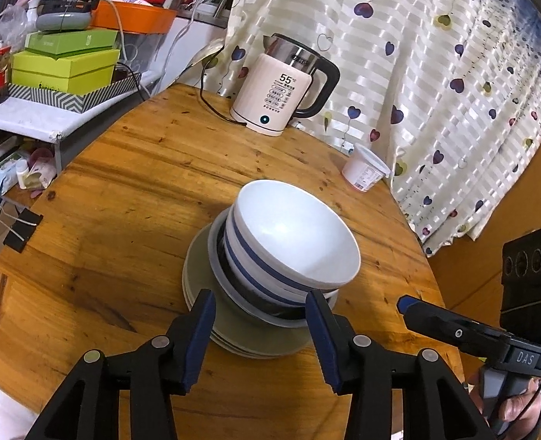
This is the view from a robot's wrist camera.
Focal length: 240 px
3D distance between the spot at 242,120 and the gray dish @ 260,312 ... 48.0 centimeters.
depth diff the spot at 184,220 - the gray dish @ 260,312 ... 10.6 centimeters.
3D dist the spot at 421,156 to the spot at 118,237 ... 93.6 centimeters.
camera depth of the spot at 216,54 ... 50.4 centimeters.
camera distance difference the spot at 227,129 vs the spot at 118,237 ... 27.0 centimeters.
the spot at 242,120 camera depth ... 52.8 centimeters.
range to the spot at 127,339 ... 14.9 centimeters.
